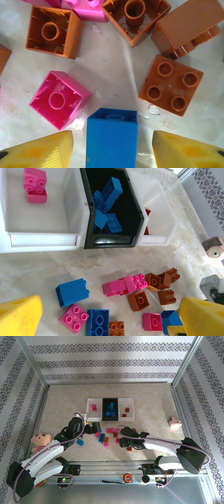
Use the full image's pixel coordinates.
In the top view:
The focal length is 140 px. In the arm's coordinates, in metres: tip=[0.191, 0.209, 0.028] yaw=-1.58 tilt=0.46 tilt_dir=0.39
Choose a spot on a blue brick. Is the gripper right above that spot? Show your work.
Blue brick: at (112, 138)
Where the gripper would land: (112, 137)
Offset right in the image ≈ 0.002 m
Offset up in the image ≈ 0.003 m
Image right, in the arm's axes = (cos(yaw), sin(yaw)) = (cos(-1.58), sin(-1.58)) = (-0.009, -1.000)
Image up, in the arm's axes = (-sin(yaw), cos(yaw)) = (1.000, -0.009)
Move = offset right · image right + offset up · image up = 0.002 · (-0.009, -1.000) + 0.003 · (1.000, -0.009) = (0.003, -0.002) m
Target = tip + move = (0.191, 0.209) + (0.003, -0.002) = (0.194, 0.207) m
Distance to move = √(0.003² + (-0.002)²) = 0.004 m
Lined up (within 0.02 m)? 0.004 < 0.02, so yes
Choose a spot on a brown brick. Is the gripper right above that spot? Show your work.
Brown brick: at (170, 85)
Where the gripper would land: (112, 137)
Offset right in the image ≈ 0.038 m
Offset up in the image ≈ 0.034 m
Image right, in the arm's axes = (cos(yaw), sin(yaw)) = (cos(-1.58), sin(-1.58)) = (-0.009, -1.000)
Image up, in the arm's axes = (-sin(yaw), cos(yaw)) = (1.000, -0.009)
Move = offset right · image right + offset up · image up = 0.038 · (-0.009, -1.000) + 0.034 · (1.000, -0.009) = (0.034, -0.038) m
Target = tip + move = (0.191, 0.209) + (0.034, -0.038) = (0.225, 0.171) m
Distance to move = √(0.034² + (-0.038)²) = 0.051 m
Lined up (within 0.02 m)? 0.051 ≥ 0.02, so no
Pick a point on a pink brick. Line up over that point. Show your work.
Pink brick: at (59, 99)
Where the gripper would land: (112, 137)
Offset right in the image ≈ -0.040 m
Offset up in the image ≈ 0.024 m
Image right, in the arm's axes = (cos(yaw), sin(yaw)) = (cos(-1.58), sin(-1.58)) = (-0.009, -1.000)
Image up, in the arm's axes = (-sin(yaw), cos(yaw)) = (1.000, -0.009)
Move = offset right · image right + offset up · image up = -0.040 · (-0.009, -1.000) + 0.024 · (1.000, -0.009) = (0.024, 0.040) m
Target = tip + move = (0.191, 0.209) + (0.024, 0.040) = (0.215, 0.249) m
Distance to move = √(0.024² + 0.040²) = 0.047 m
Lined up to begin with (within 0.02 m)? 0.047 ≥ 0.02, so no
